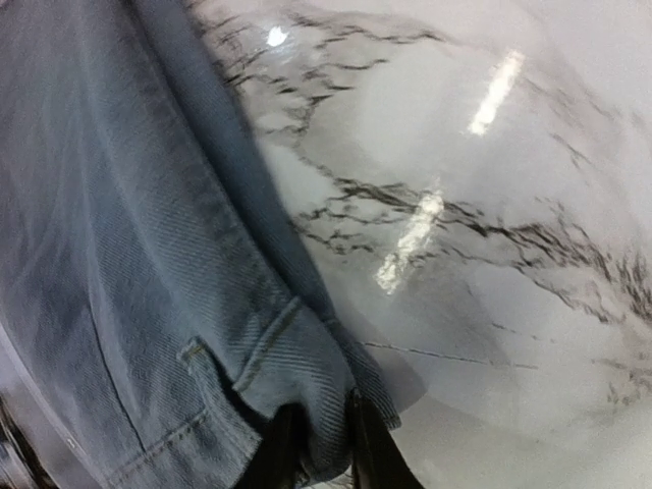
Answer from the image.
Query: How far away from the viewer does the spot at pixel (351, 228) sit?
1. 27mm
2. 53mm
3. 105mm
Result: 3.
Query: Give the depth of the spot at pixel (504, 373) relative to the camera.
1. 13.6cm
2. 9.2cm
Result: 2.
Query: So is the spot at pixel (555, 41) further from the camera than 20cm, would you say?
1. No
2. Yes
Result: 1.
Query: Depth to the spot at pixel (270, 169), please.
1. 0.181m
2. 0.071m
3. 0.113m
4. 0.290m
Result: 3.
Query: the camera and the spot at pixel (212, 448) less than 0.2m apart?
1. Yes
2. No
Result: 1.
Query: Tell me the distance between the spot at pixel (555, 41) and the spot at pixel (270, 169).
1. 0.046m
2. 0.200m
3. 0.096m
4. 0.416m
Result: 3.
